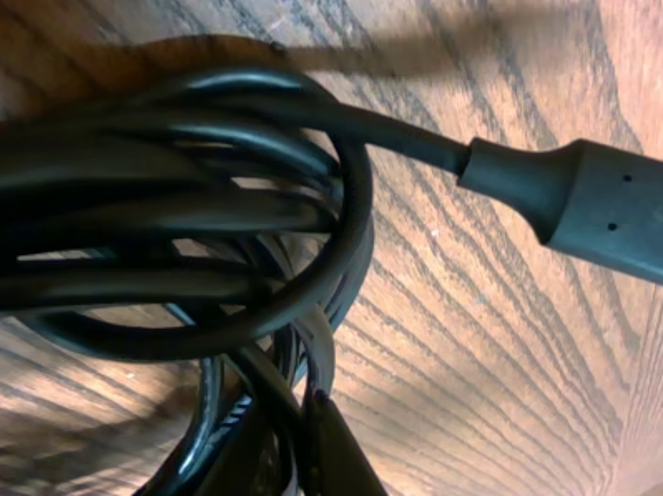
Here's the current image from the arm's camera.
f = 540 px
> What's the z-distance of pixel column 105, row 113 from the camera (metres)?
0.062 metres
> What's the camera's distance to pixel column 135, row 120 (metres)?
0.062 metres
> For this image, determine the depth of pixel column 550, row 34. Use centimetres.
9.2 centimetres
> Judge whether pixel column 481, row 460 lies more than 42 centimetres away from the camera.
no
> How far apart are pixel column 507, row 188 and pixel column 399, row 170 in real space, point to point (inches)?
1.1 inches
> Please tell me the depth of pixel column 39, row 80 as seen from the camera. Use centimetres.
6.1 centimetres
